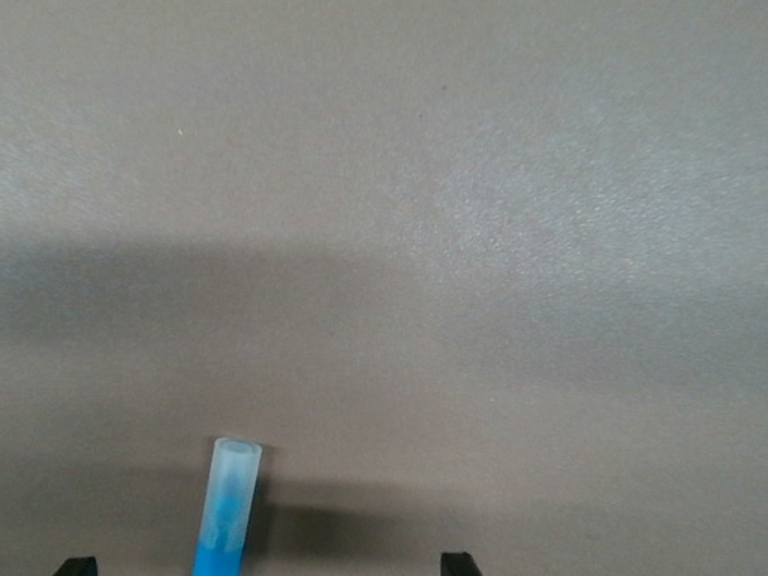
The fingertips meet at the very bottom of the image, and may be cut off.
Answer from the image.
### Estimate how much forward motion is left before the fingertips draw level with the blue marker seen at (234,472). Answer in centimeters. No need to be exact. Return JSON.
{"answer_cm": 3}

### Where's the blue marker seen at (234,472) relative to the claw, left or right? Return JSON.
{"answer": "left"}

